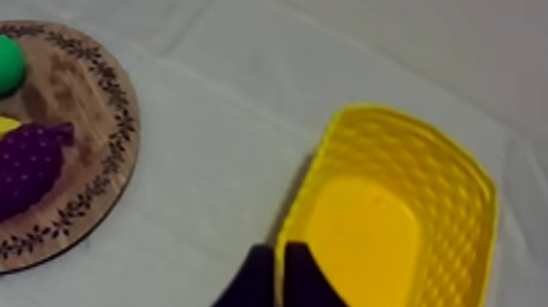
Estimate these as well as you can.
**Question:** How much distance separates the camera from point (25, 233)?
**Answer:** 382 millimeters.

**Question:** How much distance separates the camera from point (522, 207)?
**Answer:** 558 millimeters.

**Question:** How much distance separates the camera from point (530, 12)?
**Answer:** 513 millimeters.

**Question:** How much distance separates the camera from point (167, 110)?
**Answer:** 500 millimeters.

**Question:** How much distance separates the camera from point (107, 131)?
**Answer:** 456 millimeters.

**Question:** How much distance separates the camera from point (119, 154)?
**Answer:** 445 millimeters.

